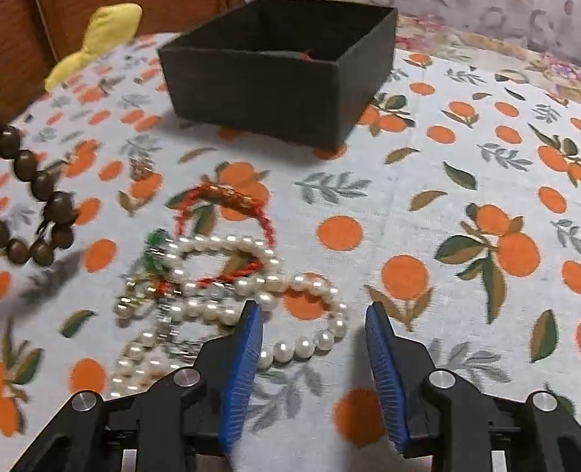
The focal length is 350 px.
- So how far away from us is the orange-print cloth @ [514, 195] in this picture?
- Its depth is about 16.6 cm.
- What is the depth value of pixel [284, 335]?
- Estimated at 13.3 cm.
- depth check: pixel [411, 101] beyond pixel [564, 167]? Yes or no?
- Yes.
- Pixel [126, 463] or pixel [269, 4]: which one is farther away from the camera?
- Pixel [269, 4] is further.
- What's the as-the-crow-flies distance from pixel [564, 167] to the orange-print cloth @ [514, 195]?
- I get 6.3 cm.
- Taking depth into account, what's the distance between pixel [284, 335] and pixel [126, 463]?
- Roughly 8.4 cm in a straight line.
